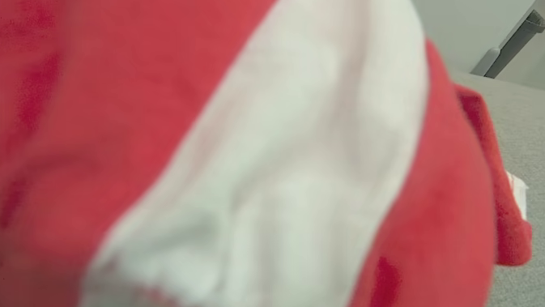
Given the spot at (440, 0) and the spot at (543, 198), the farther one from the lens is the spot at (440, 0).
The 3D distance between the spot at (531, 130) and the spot at (440, 0) comes to 20 inches.
Between the spot at (466, 21) and the spot at (531, 130), the lens is nearest to the spot at (531, 130).
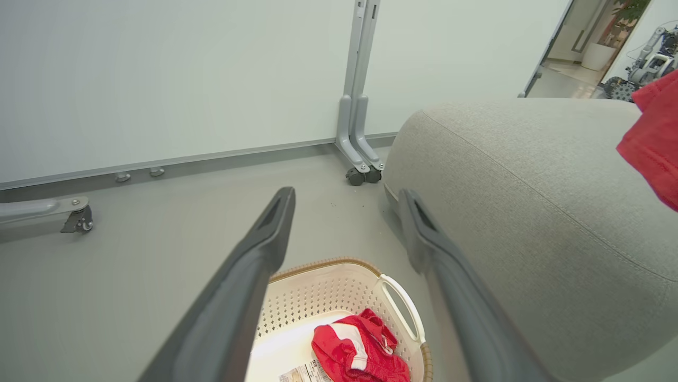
Given the spot at (543, 178) and the spot at (581, 327), the farther one from the lens is the spot at (543, 178).
The 3D distance between the spot at (581, 146) and the spot at (542, 55) comes to 41 inches.
Between the spot at (542, 55) and the spot at (568, 234), the lens is nearest to the spot at (568, 234).
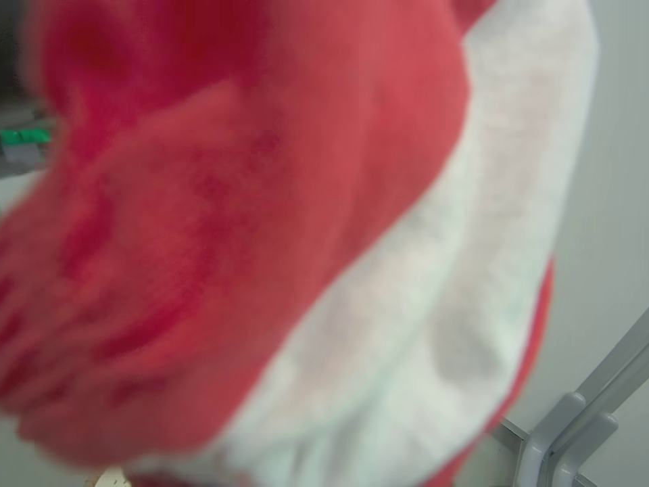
The 3D distance between the spot at (626, 266) and the spot at (626, 156) comes to 8 inches.
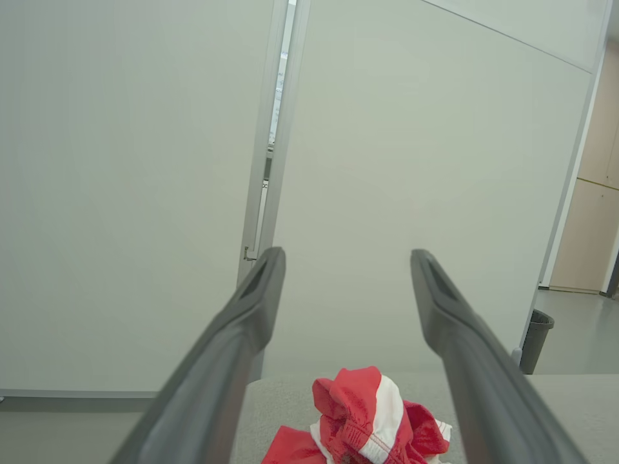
The 3D distance between the spot at (463, 189) and the spot at (570, 253) comes to 122 inches.
